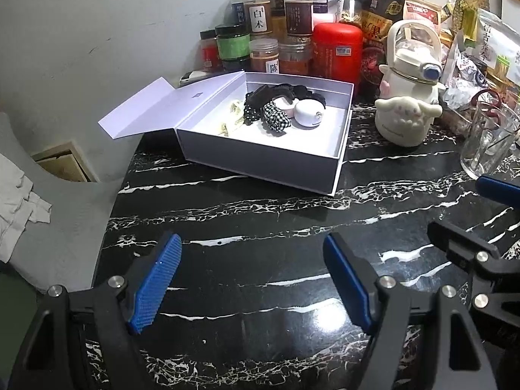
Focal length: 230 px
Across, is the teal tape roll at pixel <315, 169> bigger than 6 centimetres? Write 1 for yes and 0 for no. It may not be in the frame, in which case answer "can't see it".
can't see it
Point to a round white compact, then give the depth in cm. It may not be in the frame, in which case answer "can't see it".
<307, 113>, 35.4 centimetres
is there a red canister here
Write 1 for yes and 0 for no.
1
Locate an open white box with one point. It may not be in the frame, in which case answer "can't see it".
<261, 163>
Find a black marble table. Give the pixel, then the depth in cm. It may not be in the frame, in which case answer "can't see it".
<261, 230>, 25.0 centimetres
